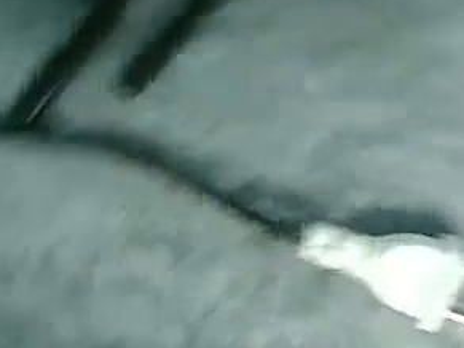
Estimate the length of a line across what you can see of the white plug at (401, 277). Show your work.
Actual size ≈ 2.0 cm
Endpoints: (385, 304), (425, 237)
Size in the image = √((425 - 385)² + (304 - 237)²) = 78 px
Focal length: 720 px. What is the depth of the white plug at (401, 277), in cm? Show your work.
Distance from the camera = focal length × actual size / size in the image = 720 × 2.0 / 78 = 18.5 cm
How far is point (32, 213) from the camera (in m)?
0.182
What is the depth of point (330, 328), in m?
0.194
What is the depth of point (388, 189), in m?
0.179
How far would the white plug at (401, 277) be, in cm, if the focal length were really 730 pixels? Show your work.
Distance from the camera = focal length × actual size / size in the image = 730 × 2.0 / 78 = 18.7 cm
